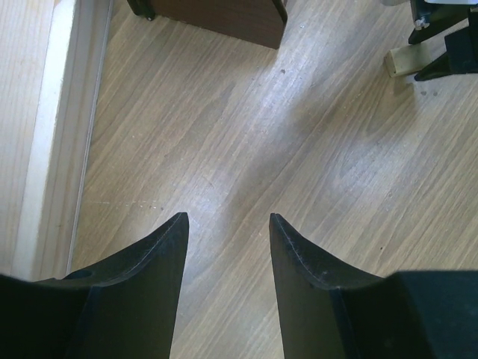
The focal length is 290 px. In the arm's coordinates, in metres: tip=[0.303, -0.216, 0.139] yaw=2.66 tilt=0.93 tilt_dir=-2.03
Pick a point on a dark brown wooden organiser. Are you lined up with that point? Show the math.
Dark brown wooden organiser: at (258, 22)
Spot straight below the gripper: (238, 211)
Offset right in the image ≈ 0.017 m
Offset up in the image ≈ 0.155 m
Image right, in the arm's axes = (cos(yaw), sin(yaw)) = (cos(2.66), sin(2.66)) = (-0.886, 0.463)
Image up, in the arm's axes = (-sin(yaw), cos(yaw)) = (-0.463, -0.886)
Move = offset right * image right + offset up * image up = 0.017 * (-0.886, 0.463) + 0.155 * (-0.463, -0.886) = (-0.087, -0.129) m
New position = tip + move = (0.303, -0.216) + (-0.087, -0.129) = (0.216, -0.345) m
Distance to move = sqrt((-0.087)^2 + (-0.129)^2) = 0.156 m
Lined up (within 0.02 m)? 0.156 >= 0.02, so no
